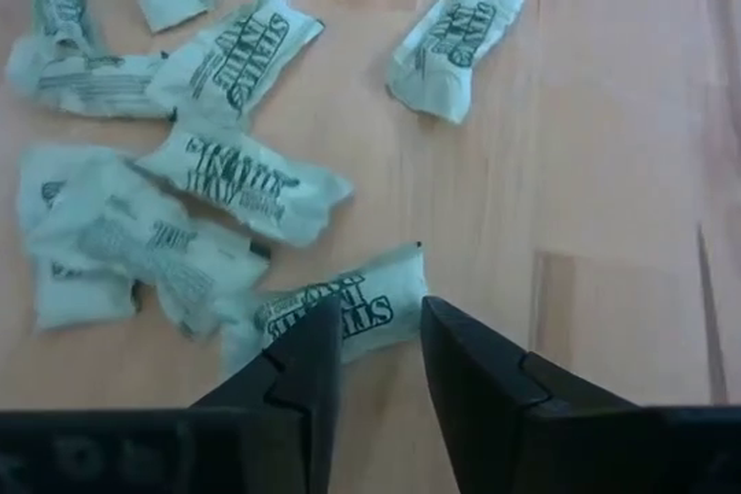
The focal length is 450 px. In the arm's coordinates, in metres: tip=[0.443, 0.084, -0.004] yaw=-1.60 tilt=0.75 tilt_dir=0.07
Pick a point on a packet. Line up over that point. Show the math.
Packet: at (279, 192)
Going straight down, the gripper lands at: (392, 321)
Gap right in the image ~ -0.030 m
Gap up in the image ~ 0.035 m
Image right, in the arm's axes = (cos(yaw), sin(yaw)) = (cos(-1.60), sin(-1.60)) = (-0.029, -1.000)
Image up, in the arm's axes = (-sin(yaw), cos(yaw)) = (1.000, -0.029)
Move = gap right * image right + gap up * image up = -0.030 * (-0.029, -1.000) + 0.035 * (1.000, -0.029) = (0.036, 0.029) m
New position = tip + move = (0.443, 0.084) + (0.036, 0.029) = (0.479, 0.113) m
Length of the move = sqrt(0.036**2 + 0.029**2) = 0.046 m
Already lined up (within 0.02 m)? 0.046 >= 0.02, so no
